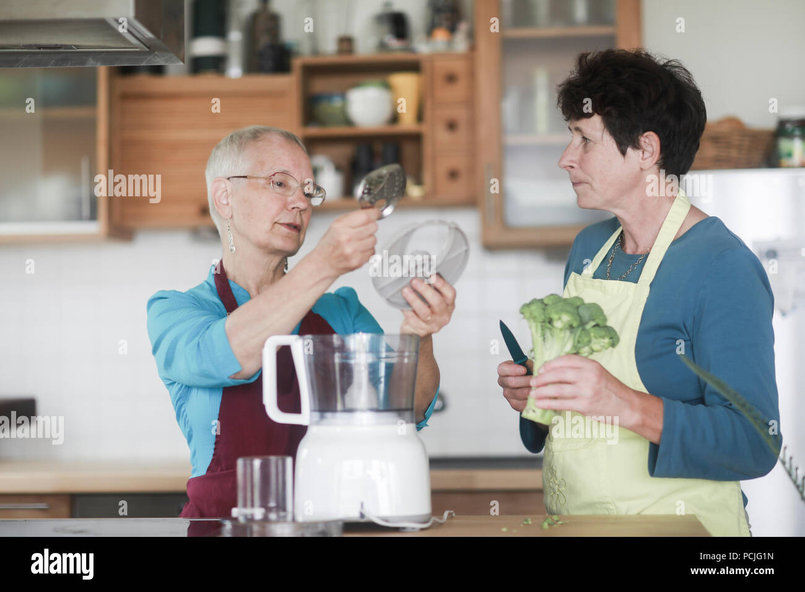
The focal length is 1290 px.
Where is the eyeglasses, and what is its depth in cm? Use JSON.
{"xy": [290, 186], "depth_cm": 247.6}
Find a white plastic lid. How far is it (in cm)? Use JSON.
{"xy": [419, 259], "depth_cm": 224.8}
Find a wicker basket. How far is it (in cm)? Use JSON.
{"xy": [733, 146], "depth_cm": 382.0}
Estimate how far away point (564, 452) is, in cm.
238.8
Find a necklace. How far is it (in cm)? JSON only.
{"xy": [613, 257], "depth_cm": 258.1}
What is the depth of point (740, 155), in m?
3.831
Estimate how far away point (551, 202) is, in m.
4.104
